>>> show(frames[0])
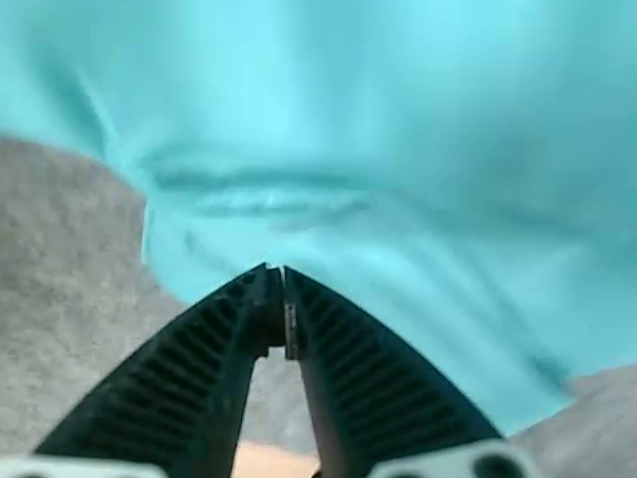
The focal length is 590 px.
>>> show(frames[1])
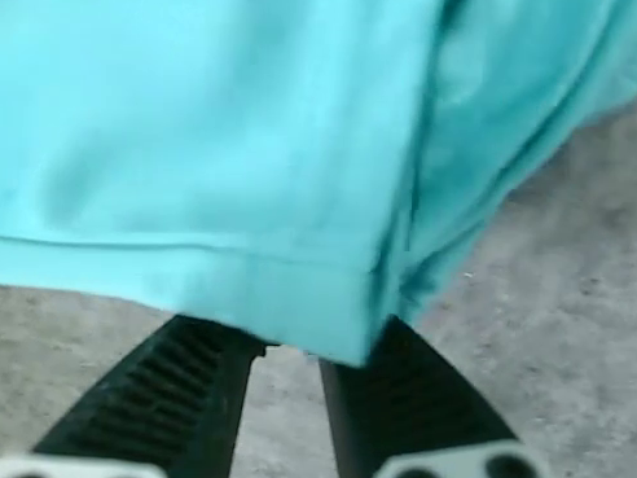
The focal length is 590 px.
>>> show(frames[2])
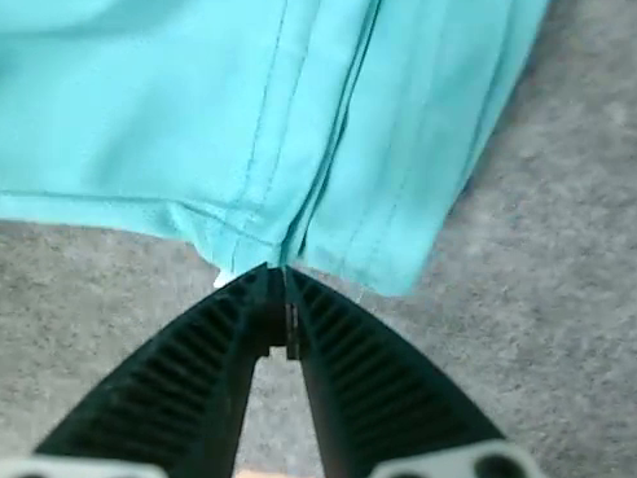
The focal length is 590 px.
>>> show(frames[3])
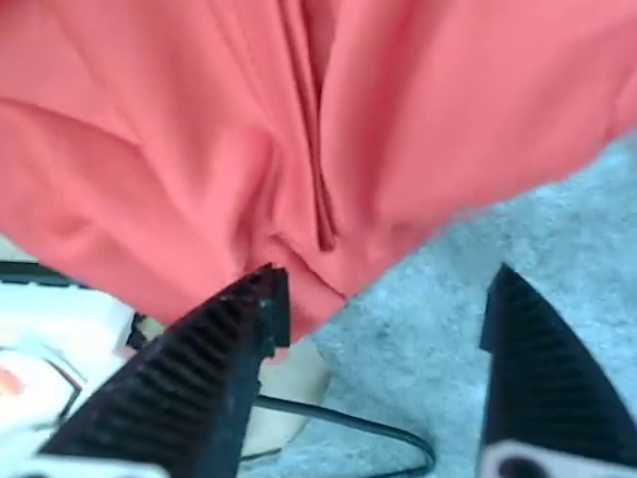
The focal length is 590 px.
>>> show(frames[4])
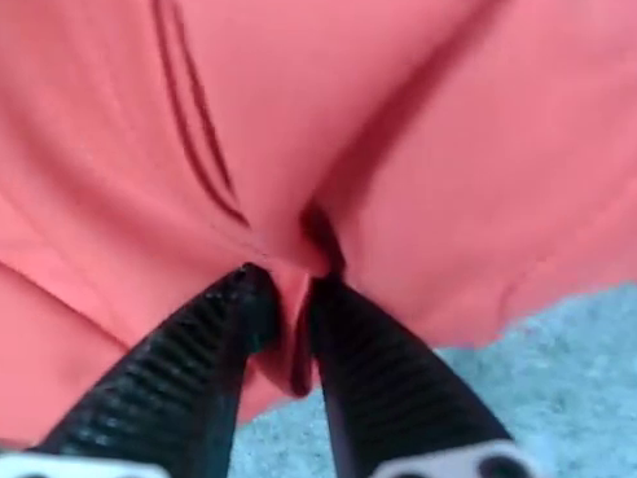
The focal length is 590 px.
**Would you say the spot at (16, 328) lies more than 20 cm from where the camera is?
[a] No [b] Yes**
[a] No

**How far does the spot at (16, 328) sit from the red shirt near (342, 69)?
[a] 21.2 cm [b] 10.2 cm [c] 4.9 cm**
[b] 10.2 cm

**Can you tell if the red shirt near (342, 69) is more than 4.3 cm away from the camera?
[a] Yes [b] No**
[a] Yes

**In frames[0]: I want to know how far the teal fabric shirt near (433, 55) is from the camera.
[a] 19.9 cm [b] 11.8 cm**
[b] 11.8 cm

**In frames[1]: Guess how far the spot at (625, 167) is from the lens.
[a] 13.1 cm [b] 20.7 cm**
[a] 13.1 cm

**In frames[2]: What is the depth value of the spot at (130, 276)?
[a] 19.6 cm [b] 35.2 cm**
[a] 19.6 cm

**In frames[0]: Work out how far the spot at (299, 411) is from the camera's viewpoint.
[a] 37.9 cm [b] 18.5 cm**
[b] 18.5 cm

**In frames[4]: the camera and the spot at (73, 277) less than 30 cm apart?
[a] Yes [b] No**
[a] Yes

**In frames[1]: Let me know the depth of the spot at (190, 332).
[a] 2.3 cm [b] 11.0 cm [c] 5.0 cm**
[b] 11.0 cm

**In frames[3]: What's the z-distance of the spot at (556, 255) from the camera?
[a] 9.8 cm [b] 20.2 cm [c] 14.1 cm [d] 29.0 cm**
[c] 14.1 cm

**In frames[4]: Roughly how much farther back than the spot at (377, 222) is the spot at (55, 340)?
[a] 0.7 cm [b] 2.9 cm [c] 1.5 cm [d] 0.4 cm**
[b] 2.9 cm

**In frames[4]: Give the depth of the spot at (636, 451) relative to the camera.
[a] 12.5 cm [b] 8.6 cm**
[a] 12.5 cm

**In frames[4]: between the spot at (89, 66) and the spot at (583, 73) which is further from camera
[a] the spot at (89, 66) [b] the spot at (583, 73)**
[a] the spot at (89, 66)

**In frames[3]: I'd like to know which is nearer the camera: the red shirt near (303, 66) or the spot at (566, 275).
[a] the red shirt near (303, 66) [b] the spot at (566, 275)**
[a] the red shirt near (303, 66)

